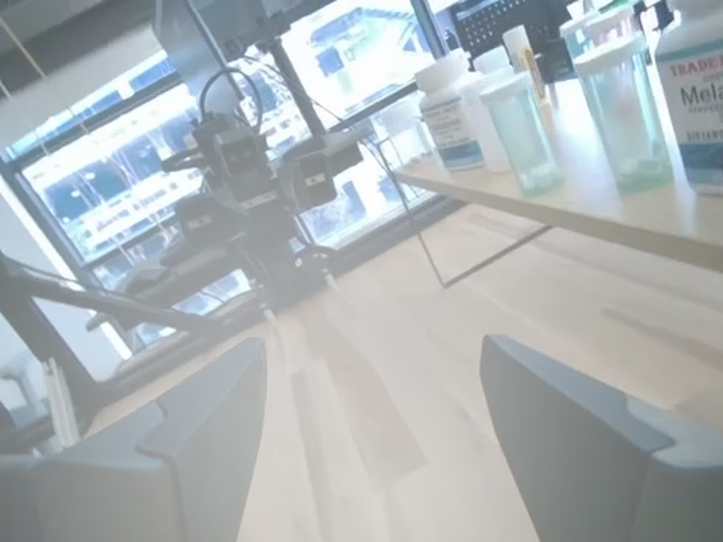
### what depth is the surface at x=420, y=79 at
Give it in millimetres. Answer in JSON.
{"estimate_mm": 364}

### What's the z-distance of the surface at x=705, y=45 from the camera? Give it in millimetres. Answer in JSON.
{"estimate_mm": 160}

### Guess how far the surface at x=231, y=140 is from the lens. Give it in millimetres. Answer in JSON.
{"estimate_mm": 583}

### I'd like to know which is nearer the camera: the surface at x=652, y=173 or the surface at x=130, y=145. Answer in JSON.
{"estimate": "surface at x=652, y=173"}

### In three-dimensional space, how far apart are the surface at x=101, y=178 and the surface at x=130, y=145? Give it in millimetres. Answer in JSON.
{"estimate_mm": 276}

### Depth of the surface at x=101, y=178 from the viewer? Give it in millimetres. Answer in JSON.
{"estimate_mm": 2962}

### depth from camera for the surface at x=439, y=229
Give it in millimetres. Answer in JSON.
{"estimate_mm": 759}

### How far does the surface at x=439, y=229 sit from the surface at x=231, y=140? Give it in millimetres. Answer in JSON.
{"estimate_mm": 341}

